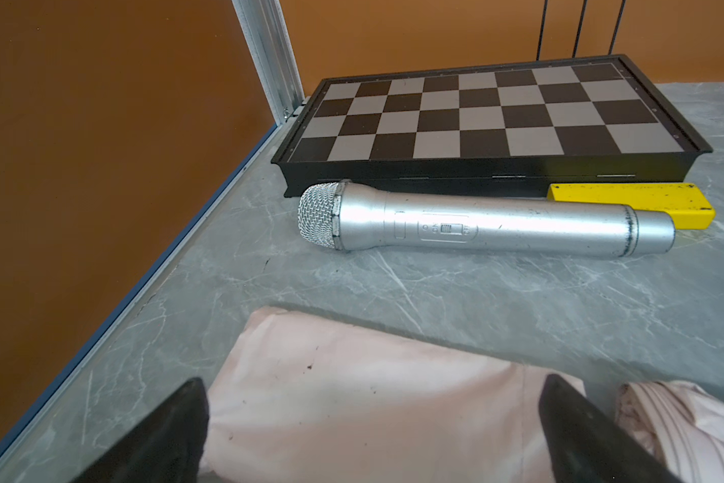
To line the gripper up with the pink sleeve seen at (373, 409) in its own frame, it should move 1 millimeter to the left and 66 millimeters down.
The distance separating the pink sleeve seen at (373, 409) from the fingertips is 77 millimeters.
